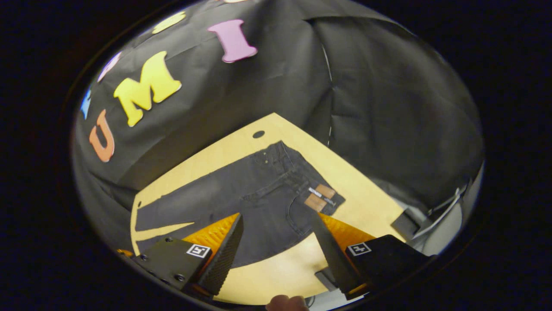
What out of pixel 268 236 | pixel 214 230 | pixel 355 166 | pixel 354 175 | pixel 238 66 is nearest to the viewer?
pixel 214 230

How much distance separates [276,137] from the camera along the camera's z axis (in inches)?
19.35

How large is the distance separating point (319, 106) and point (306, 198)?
24.77 inches

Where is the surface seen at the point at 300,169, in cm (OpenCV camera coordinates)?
(6.0, 3.0, 34.5)

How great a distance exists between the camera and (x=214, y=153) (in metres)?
0.545

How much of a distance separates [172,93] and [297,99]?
0.597m

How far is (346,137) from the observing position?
0.820m

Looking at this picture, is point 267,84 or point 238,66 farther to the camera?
point 267,84

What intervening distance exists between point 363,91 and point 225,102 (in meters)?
0.687

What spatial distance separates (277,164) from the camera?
38.4cm

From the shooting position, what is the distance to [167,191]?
0.460 m

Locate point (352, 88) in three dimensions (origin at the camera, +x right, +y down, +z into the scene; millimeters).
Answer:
(406, -427, 568)

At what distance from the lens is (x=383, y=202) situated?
0.209 metres

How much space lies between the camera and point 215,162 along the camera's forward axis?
19.52 inches

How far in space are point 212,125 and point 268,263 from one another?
61.6 cm

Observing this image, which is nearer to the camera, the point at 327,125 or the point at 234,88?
the point at 234,88

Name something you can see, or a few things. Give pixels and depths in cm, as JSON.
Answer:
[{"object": "waist", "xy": [301, 177], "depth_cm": 32.6}, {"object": "wooden table", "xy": [366, 203], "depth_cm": 22.5}]

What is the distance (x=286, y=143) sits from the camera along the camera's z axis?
0.445 metres
